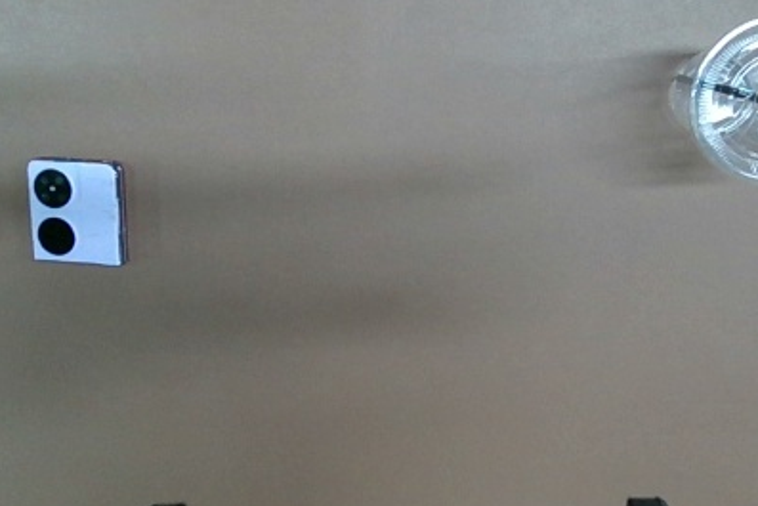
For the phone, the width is 3.2 inches.
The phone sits 23.5 inches from the camera.
